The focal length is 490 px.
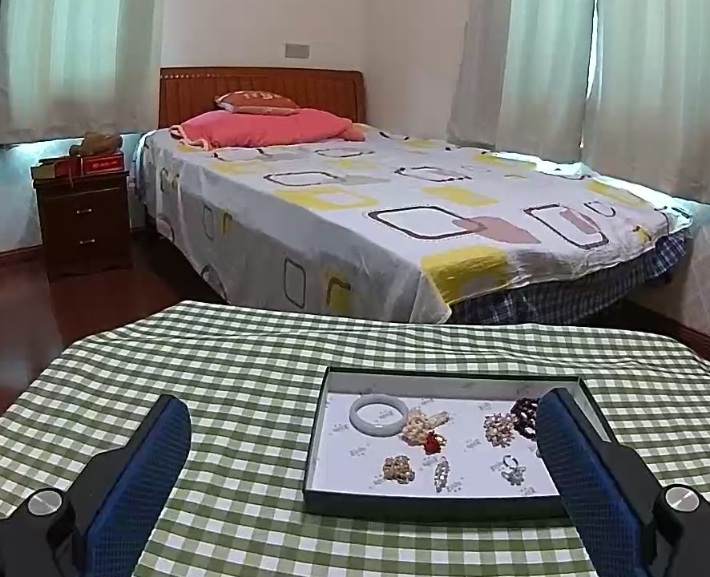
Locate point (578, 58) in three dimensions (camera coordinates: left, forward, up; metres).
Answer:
(-0.969, 1.803, 0.991)

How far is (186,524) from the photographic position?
395 millimetres

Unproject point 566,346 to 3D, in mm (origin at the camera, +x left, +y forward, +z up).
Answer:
(-353, 765, -99)

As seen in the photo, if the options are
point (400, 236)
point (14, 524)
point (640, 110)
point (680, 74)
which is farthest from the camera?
point (640, 110)

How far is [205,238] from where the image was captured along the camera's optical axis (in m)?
1.63

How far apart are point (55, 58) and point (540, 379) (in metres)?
2.48

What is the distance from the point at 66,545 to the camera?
0.218 feet

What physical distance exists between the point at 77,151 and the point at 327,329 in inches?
75.29

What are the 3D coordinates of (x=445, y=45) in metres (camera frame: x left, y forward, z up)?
(-0.506, 2.482, 1.357)

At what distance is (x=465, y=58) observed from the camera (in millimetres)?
2282

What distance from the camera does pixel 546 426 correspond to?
4.21 inches

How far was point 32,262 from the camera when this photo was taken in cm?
217.1

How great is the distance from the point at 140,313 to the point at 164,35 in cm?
154.6

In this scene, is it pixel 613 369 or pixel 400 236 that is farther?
pixel 400 236

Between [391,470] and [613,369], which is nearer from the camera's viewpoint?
[391,470]

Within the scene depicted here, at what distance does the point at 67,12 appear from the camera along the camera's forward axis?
1.84 meters

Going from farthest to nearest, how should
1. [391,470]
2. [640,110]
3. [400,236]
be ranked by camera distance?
[640,110]
[400,236]
[391,470]

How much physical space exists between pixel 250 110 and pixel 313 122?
336 millimetres

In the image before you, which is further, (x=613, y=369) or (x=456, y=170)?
(x=456, y=170)

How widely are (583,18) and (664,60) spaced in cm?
43.5

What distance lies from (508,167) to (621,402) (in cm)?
155.7

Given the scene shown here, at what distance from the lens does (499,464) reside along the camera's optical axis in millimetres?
492

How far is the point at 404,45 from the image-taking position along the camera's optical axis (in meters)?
2.74
